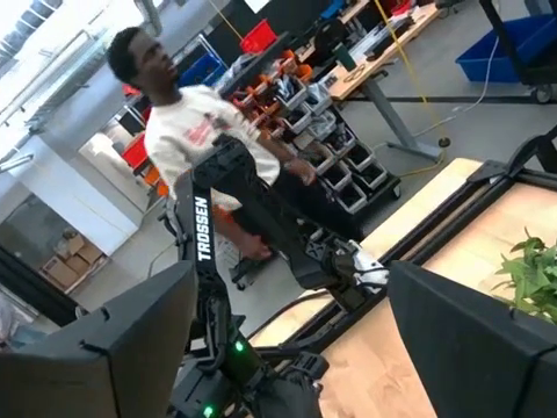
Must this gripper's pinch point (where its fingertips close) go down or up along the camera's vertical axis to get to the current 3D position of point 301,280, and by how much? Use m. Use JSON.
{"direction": "down", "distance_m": 0.109}

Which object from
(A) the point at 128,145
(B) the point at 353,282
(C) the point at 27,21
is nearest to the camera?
(B) the point at 353,282

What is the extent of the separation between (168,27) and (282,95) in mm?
3207

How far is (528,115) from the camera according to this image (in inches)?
86.78

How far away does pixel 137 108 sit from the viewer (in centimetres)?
391.5

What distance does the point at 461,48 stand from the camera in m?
3.52

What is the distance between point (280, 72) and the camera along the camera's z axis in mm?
2123

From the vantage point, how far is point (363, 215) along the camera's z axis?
94.94 inches

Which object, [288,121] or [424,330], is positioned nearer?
[424,330]

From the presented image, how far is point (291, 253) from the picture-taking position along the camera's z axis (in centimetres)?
65.3

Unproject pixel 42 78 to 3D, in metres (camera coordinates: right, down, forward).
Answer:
(-2.773, -1.533, 4.187)

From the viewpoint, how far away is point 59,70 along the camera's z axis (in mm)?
4205

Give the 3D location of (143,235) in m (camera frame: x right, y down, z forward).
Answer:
(-1.918, 0.371, 5.178)

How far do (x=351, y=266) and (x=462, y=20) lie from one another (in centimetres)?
431.0

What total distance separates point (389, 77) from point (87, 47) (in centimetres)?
347.5

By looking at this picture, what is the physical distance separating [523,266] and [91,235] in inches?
212.66

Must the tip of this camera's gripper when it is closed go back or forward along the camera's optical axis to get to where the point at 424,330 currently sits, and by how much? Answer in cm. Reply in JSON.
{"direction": "back", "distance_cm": 2.1}

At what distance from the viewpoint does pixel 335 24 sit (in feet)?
13.29

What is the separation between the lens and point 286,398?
0.44 metres

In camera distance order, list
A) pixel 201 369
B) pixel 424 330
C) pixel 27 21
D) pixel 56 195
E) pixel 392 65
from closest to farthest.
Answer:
1. pixel 424 330
2. pixel 201 369
3. pixel 27 21
4. pixel 392 65
5. pixel 56 195

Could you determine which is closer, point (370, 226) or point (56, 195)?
point (370, 226)

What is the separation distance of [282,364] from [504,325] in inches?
28.07

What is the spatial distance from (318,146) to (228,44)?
2690 mm

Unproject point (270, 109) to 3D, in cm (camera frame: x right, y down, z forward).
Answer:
(-4.8, -57.4, 217.7)

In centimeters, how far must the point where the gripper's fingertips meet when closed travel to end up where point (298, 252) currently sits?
54.0

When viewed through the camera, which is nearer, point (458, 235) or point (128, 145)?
point (458, 235)

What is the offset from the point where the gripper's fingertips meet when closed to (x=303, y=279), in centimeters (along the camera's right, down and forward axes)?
(4.0, 10.6, 56.2)
